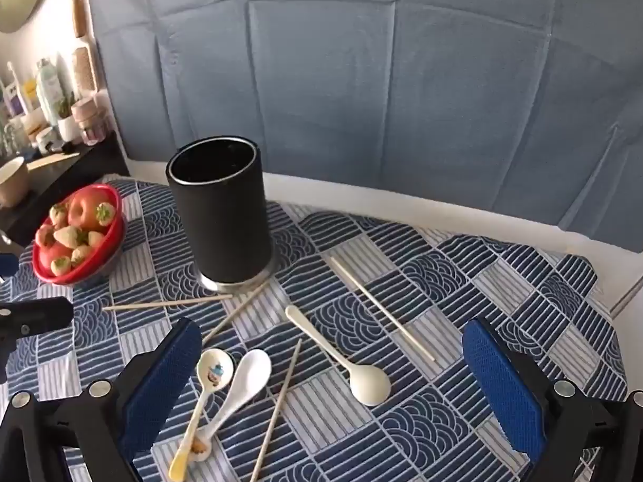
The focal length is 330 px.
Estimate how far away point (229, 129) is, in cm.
53.8
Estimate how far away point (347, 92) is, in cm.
44.0
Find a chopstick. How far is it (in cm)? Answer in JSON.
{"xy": [333, 260], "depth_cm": 43.9}
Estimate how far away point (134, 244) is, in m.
0.45
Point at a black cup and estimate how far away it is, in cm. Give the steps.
Location: (242, 246)
Endpoints: (181, 220), (266, 208)
Size in pixels = sqrt((266 - 181)**2 + (220 - 208)**2) = 86 px
Actual size ~ 9.7 cm
Distance from the camera = focal length * actual size / size in pixels = 330 * 9.7 / 86 = 37.2 cm
